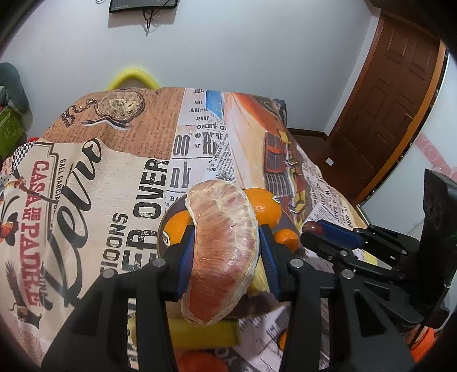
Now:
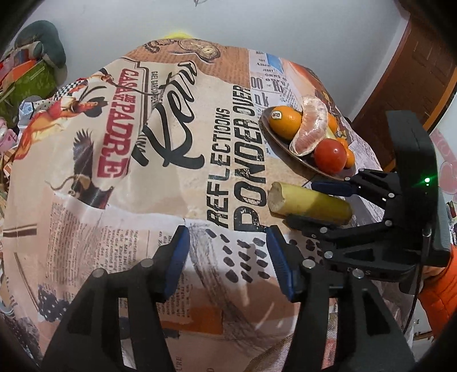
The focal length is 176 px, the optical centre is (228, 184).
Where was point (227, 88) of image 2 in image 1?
[137, 170]
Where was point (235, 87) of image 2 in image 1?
[148, 164]
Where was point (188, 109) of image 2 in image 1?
[82, 224]
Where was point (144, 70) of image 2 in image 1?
[54, 158]
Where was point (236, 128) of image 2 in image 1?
[126, 252]
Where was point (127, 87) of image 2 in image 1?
[35, 193]
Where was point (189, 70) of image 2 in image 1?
[87, 159]
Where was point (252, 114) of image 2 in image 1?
[156, 214]
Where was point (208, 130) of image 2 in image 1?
[96, 260]
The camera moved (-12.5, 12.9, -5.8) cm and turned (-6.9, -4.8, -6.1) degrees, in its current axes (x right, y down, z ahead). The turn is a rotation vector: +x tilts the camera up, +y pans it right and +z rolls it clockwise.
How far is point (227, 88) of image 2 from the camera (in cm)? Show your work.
Same point in image 1: (137, 170)
Lens distortion: too large to triangulate
Estimated depth ≈ 33.2 cm
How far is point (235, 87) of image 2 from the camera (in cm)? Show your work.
Same point in image 1: (148, 164)
Lens distortion: too large to triangulate
Estimated depth ≈ 34.4 cm
